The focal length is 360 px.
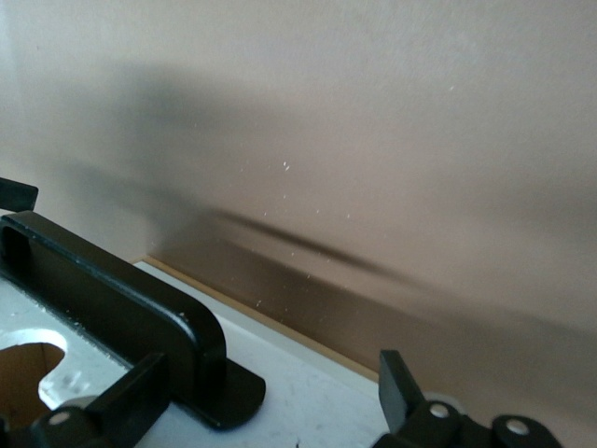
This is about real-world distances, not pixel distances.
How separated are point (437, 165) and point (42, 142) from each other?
0.48 m

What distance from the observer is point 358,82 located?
23.0 centimetres

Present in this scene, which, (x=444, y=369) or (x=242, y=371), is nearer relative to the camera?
(x=242, y=371)

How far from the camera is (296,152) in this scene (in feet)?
0.88

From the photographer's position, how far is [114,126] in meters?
0.37

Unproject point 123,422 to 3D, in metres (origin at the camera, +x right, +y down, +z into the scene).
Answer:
(-0.056, 0.062, 0.113)

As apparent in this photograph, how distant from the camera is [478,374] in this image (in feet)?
0.80

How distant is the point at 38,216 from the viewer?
224mm

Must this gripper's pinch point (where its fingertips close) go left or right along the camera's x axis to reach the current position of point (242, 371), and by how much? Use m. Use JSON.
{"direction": "left", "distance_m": 0.019}

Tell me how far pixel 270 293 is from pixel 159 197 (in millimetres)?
151

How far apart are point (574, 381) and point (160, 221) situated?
1.184 feet

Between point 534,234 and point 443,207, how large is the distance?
5.1 cm

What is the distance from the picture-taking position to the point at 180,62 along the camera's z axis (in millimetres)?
301

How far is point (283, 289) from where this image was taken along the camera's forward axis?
0.31 meters

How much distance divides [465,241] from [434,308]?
0.05 metres

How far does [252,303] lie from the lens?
33.7 centimetres

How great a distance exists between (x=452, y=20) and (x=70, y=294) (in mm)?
260

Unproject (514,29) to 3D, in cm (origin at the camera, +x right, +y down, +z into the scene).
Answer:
(10.9, -10.0, 18.2)

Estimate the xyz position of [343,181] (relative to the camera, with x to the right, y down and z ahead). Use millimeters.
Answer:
(30, -31, 254)

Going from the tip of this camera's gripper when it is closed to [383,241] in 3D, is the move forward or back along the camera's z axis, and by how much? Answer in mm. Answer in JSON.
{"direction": "forward", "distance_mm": 88}

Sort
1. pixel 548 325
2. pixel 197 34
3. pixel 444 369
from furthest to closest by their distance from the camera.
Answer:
pixel 197 34 > pixel 444 369 > pixel 548 325

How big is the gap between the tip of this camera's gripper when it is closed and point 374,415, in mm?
64

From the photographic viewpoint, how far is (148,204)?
376mm

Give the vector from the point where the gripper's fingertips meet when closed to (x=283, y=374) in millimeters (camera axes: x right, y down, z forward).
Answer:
(1, 22, 33)

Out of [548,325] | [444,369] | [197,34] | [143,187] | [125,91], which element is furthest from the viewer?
[143,187]

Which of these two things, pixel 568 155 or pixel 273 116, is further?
pixel 273 116

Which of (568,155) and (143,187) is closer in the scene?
(568,155)
